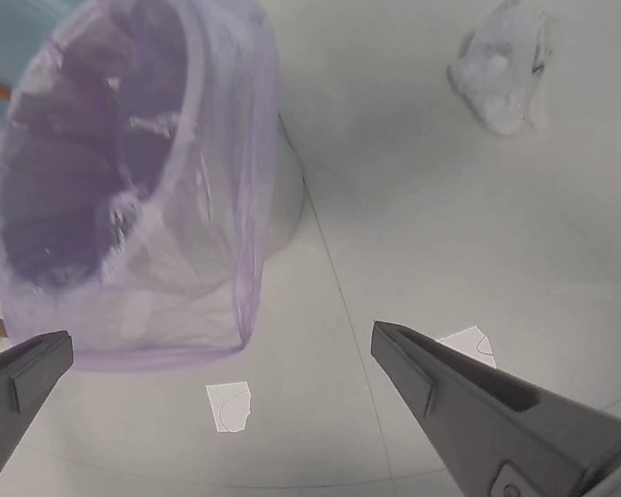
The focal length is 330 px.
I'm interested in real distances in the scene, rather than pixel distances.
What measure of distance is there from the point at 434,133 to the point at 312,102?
0.470 ft

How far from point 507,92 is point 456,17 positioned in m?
0.13

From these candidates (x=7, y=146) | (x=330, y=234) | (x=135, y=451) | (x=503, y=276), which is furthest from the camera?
(x=135, y=451)

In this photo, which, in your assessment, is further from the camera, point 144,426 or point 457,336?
point 144,426

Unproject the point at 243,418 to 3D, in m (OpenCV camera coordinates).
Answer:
(-0.068, 0.199, 0.361)

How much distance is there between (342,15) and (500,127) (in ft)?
0.77

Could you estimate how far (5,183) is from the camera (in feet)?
0.57

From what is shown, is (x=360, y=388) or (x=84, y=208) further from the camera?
(x=360, y=388)

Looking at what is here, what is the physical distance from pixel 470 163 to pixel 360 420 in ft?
0.89

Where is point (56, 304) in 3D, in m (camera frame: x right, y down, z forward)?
(-0.125, 0.035, 0.134)

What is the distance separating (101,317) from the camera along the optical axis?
136mm

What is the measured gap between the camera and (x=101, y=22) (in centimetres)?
16.5

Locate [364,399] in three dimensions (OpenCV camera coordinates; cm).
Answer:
(5.8, 15.0, 32.6)

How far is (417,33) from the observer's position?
326mm

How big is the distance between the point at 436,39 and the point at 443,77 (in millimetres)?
50

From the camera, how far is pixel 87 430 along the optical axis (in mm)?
433

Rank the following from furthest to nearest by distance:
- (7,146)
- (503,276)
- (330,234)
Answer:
(330,234)
(503,276)
(7,146)

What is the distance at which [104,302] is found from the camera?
13.1cm

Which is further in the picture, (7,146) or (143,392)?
(143,392)

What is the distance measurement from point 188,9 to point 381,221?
0.26 metres

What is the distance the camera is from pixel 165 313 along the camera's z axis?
0.14 m

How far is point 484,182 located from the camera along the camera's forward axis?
0.998 ft

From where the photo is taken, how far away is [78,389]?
1.454 ft
